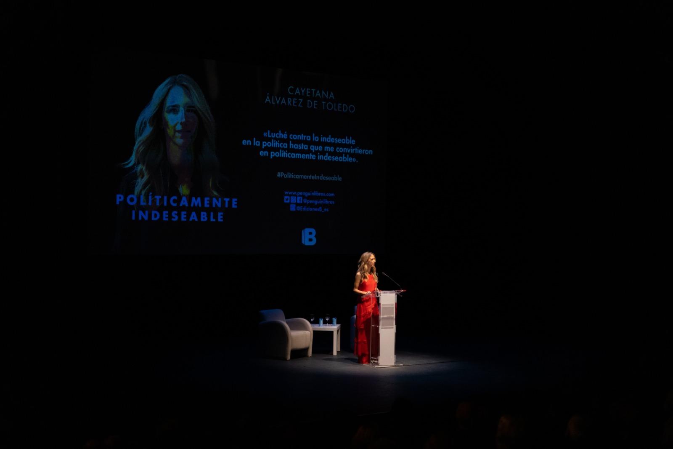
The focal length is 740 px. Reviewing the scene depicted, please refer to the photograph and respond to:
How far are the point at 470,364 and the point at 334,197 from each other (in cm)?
276

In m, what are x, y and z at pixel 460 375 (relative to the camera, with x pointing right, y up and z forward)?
(1.15, -1.40, 6.83)

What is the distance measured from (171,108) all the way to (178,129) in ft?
0.79

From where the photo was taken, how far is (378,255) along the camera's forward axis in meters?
9.55

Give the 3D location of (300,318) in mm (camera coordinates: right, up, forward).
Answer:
(-392, -1026, 8031)

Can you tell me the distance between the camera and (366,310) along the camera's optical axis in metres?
7.45

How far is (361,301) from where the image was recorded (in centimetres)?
750

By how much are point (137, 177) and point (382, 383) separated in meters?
3.56

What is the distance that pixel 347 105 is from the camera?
9164mm

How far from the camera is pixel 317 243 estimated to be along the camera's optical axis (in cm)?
898

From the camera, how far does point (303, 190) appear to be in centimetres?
888

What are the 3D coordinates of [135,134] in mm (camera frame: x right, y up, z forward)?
(-2188, 976, 8000)

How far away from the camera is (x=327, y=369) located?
7.15 meters

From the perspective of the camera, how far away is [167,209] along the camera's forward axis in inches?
321

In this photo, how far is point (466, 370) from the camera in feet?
23.4
